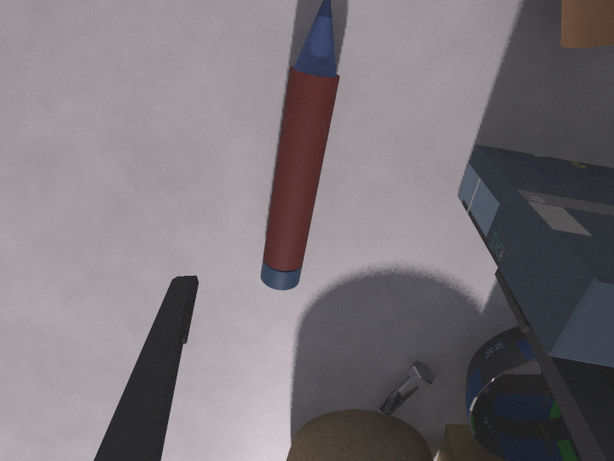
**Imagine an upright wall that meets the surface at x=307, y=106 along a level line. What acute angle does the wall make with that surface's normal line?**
about 1°

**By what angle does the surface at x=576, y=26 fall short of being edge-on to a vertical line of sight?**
about 17°

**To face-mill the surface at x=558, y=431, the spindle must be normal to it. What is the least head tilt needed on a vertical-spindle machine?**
about 76°

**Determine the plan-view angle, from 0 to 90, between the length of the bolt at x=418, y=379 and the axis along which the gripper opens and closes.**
about 61°

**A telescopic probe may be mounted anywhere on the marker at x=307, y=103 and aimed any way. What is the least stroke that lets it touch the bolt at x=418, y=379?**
about 78 millimeters

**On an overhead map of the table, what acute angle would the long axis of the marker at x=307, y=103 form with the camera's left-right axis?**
about 80°

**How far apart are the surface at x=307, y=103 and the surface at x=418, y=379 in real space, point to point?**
about 148 millimeters

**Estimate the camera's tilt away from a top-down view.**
about 29°

